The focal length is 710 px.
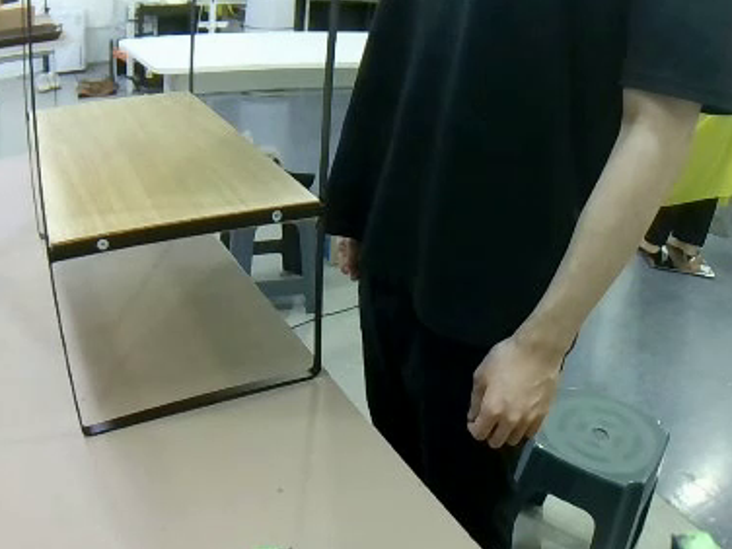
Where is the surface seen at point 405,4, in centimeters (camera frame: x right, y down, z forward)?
(3.7, -29.4, 72.4)

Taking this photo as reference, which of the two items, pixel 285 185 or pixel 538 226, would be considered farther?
pixel 538 226

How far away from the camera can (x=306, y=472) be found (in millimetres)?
498

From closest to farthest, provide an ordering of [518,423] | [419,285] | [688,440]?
[518,423]
[419,285]
[688,440]

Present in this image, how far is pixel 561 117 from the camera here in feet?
1.976

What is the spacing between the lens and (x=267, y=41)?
2235 millimetres

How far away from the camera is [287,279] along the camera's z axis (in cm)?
241.3

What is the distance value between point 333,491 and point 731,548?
150.9cm

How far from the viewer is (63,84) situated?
585.6cm

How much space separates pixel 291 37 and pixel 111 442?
6.821 ft

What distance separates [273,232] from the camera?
8.099ft

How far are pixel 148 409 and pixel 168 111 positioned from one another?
35.1cm

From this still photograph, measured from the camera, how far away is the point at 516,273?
0.678m

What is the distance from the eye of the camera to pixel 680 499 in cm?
168.4

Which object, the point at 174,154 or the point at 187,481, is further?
the point at 174,154

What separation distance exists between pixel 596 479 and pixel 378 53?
0.820 meters

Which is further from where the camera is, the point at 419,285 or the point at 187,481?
the point at 419,285

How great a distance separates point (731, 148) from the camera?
9.114ft

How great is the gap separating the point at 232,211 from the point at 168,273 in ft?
0.957

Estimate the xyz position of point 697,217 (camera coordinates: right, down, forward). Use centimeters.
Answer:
(155.0, -30.3, 304.2)

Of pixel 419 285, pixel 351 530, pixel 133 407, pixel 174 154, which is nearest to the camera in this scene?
pixel 351 530

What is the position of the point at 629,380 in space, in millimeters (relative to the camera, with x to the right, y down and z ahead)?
(875, 344, 2191)

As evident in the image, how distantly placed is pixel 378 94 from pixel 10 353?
0.474m
